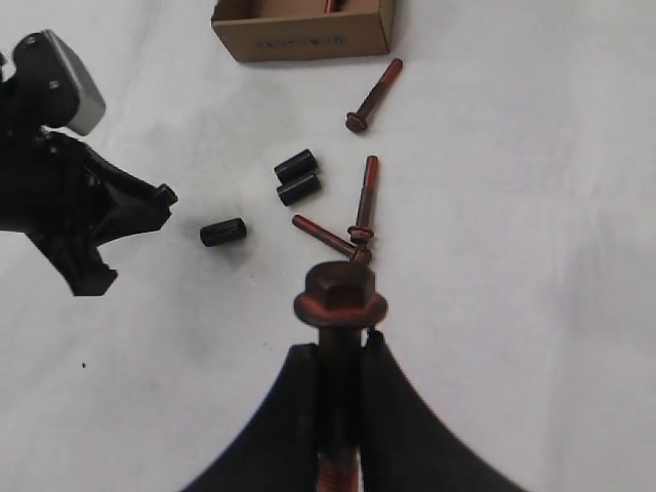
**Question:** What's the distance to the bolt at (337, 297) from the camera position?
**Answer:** 3.9 inches

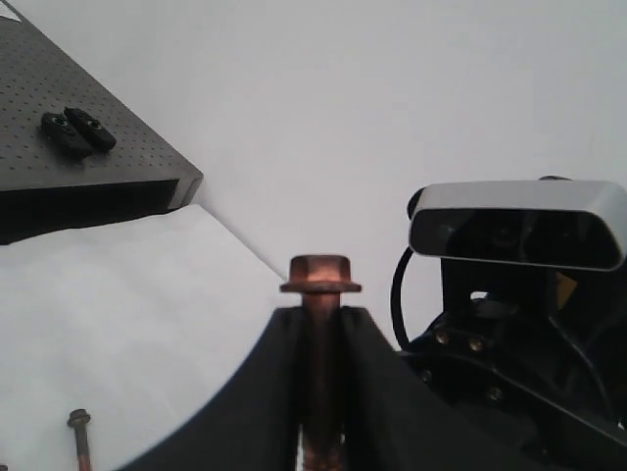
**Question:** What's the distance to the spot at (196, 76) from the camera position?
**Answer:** 37.3 inches

